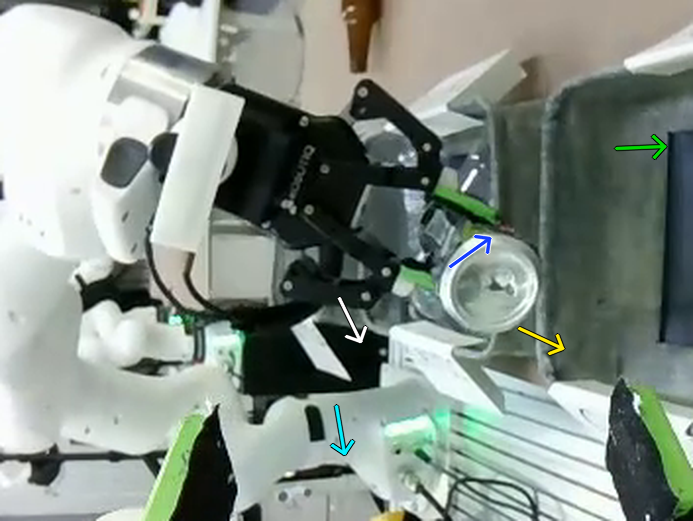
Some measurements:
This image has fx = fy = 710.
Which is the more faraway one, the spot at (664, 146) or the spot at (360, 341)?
spot at (360, 341)

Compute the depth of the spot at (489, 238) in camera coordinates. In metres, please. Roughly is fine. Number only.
0.39

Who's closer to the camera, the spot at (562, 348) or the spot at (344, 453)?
spot at (562, 348)

